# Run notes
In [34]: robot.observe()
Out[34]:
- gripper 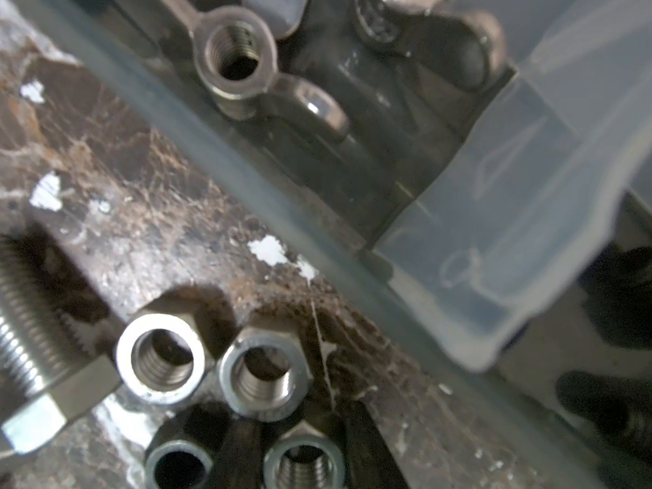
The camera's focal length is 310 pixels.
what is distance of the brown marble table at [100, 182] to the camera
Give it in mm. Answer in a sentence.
Relative to the camera, the brown marble table at [100, 182] sits at a depth of 83 millimetres.
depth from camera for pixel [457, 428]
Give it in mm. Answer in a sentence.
Along the camera's viewing axis, pixel [457, 428] is 103 millimetres out.
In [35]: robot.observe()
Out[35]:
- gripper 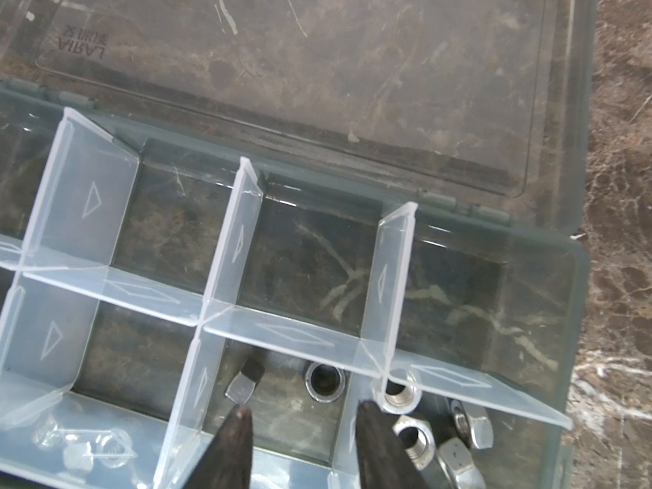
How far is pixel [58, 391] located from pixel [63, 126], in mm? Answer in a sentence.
The vector from pixel [58, 391] to pixel [63, 126] has a length of 121 millimetres.
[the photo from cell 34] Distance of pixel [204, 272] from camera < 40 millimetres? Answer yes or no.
No
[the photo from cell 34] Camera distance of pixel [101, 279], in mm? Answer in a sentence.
As far as I can tell, pixel [101, 279] is 87 millimetres from the camera.
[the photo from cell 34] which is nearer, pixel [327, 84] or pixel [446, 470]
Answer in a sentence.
Measured from the camera, the closer of pixel [327, 84] and pixel [446, 470] is pixel [327, 84].
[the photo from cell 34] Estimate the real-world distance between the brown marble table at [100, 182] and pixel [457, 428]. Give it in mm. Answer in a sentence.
Measured point to point, the brown marble table at [100, 182] and pixel [457, 428] are 127 millimetres apart.
